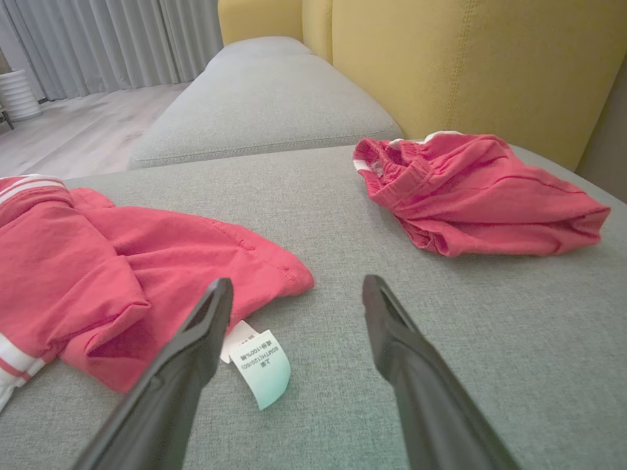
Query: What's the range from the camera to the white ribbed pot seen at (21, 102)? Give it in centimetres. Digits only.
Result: 258.9
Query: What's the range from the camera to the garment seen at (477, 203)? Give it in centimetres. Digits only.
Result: 22.2
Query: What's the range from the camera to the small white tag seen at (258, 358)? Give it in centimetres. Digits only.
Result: 16.3
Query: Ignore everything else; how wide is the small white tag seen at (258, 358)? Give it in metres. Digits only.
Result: 0.023
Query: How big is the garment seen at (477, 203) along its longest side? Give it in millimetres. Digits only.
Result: 151
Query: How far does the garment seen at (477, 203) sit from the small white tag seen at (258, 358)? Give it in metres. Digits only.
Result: 0.180
